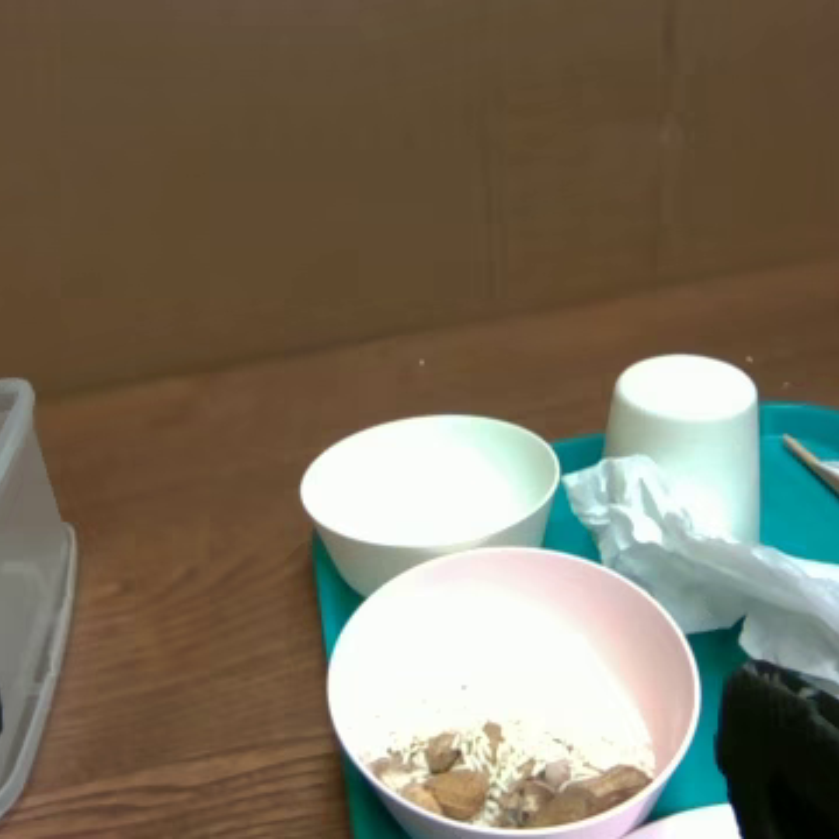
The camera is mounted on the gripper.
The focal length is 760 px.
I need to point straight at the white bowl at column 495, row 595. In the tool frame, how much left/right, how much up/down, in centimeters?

Shift 5.1 cm right and 11.5 cm down.

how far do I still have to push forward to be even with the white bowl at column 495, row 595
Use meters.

Approx. 0.161 m.

